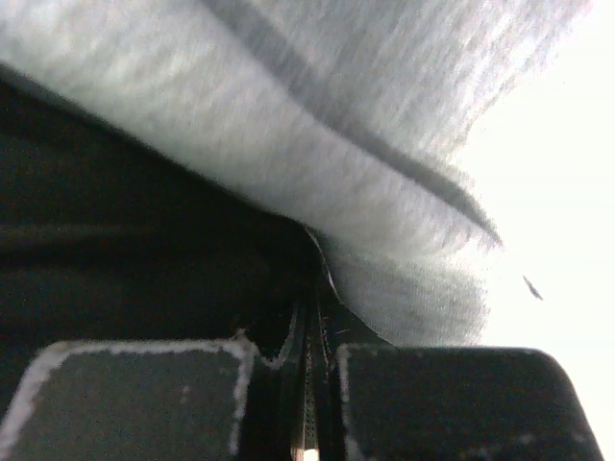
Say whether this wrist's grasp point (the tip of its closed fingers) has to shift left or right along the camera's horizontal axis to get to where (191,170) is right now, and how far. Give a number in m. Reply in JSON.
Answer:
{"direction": "left", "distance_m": 0.034}

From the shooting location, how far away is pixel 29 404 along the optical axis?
0.103ft

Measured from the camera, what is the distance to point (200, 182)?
11.6cm

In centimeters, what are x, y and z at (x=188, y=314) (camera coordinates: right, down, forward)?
(-4.0, 2.7, 12.3)

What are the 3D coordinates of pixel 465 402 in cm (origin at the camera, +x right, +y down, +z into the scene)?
(1.3, 1.4, 3.1)

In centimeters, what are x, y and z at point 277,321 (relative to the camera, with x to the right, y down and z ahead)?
(-0.8, 2.1, 9.1)

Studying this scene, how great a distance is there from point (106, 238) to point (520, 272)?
13.7cm

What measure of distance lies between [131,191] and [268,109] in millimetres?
51

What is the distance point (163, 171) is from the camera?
11.3cm

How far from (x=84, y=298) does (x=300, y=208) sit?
75 millimetres

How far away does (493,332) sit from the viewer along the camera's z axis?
13.9 centimetres

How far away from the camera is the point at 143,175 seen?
112 millimetres

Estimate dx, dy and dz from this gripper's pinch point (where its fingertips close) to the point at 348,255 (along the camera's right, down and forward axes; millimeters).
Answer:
(13, -9, -28)

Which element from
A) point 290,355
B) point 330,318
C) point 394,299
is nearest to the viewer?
point 290,355

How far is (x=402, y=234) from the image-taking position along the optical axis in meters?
0.110

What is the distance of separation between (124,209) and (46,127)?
0.029 metres

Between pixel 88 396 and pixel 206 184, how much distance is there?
90mm

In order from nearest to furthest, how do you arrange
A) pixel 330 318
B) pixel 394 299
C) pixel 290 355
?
pixel 290 355 < pixel 330 318 < pixel 394 299

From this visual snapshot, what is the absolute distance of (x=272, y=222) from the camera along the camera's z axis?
0.398ft

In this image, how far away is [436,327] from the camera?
0.134 m

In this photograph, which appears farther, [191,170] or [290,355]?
[191,170]

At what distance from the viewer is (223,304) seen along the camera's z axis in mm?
124

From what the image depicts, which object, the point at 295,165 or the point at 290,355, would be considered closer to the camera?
the point at 290,355

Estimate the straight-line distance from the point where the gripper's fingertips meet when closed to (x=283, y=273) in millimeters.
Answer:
25

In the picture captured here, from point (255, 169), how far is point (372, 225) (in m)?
0.037
